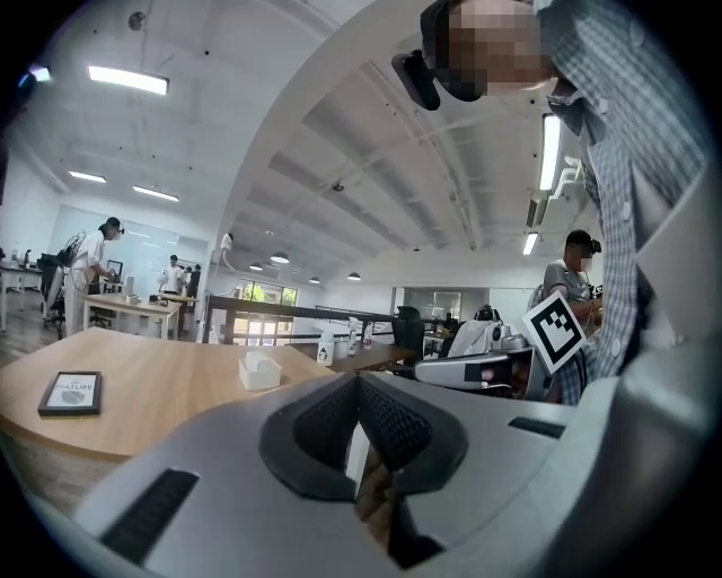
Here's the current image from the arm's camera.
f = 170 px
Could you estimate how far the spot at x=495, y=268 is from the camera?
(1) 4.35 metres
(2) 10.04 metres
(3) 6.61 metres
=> (1)
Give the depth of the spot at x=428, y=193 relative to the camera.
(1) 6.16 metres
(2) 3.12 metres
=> (2)
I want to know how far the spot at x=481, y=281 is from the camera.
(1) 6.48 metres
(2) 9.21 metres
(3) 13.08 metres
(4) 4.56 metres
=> (4)
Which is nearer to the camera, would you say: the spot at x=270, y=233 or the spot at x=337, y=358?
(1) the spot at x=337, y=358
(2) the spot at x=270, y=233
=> (1)
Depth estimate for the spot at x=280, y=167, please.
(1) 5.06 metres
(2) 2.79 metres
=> (2)
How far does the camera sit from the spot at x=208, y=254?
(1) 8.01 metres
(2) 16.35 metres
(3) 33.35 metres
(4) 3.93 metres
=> (4)
